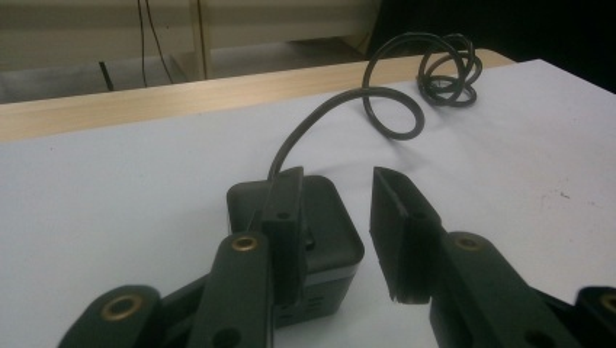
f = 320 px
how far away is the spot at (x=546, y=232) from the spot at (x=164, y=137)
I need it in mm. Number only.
329
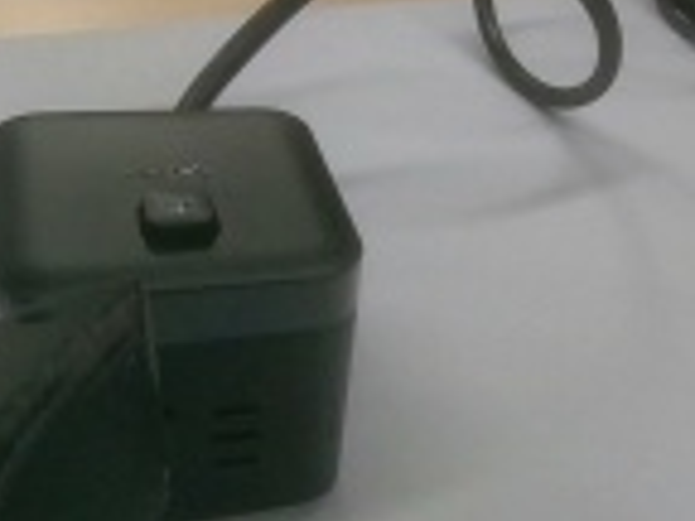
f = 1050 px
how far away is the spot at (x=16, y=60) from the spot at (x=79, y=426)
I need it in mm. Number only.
292
